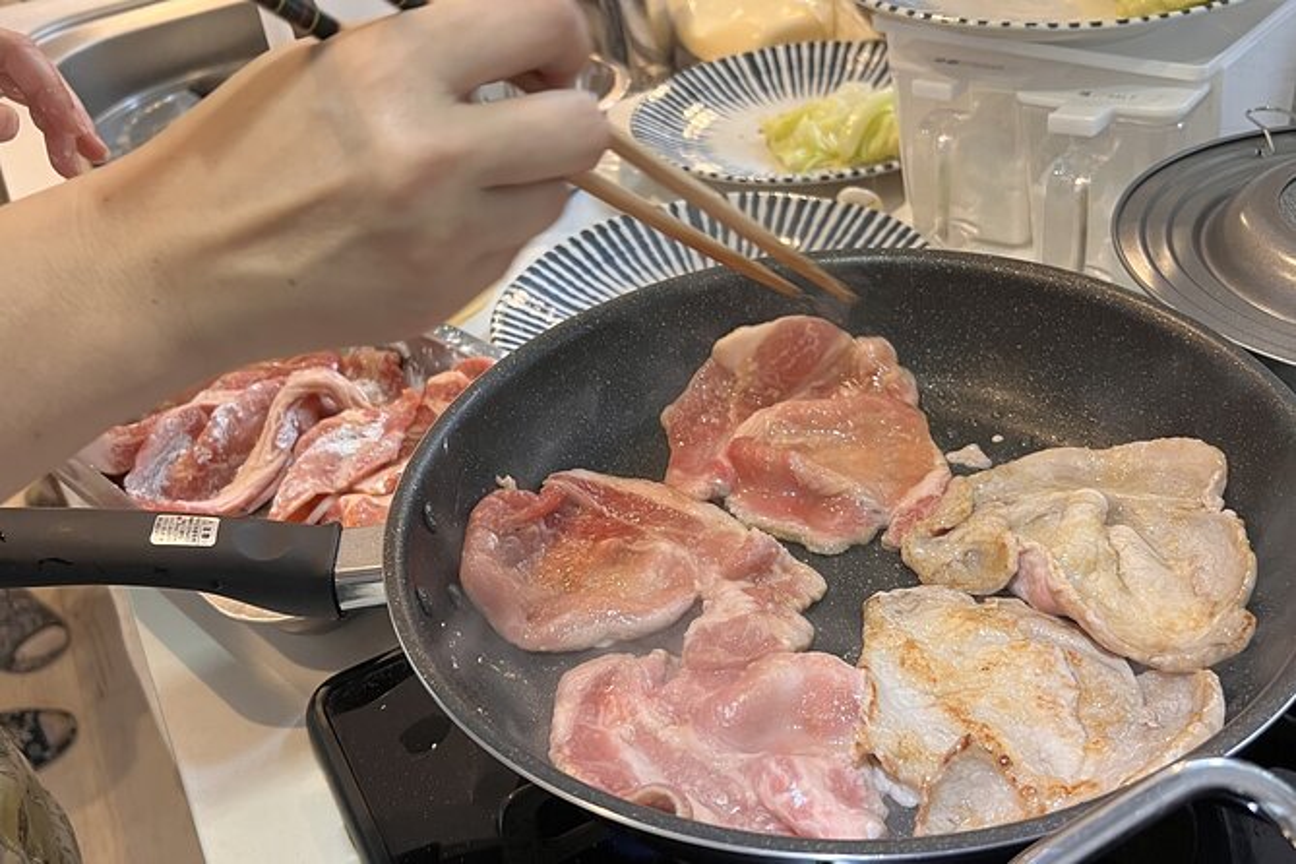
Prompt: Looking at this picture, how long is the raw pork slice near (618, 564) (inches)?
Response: In real life, the raw pork slice near (618, 564) is about 4.7 inches long.

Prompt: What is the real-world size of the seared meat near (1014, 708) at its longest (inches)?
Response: Measured along its longest side, the seared meat near (1014, 708) is about 4.0 inches.

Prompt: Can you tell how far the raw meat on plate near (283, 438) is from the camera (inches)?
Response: In camera coordinates, the raw meat on plate near (283, 438) has a depth of 27.5 inches.

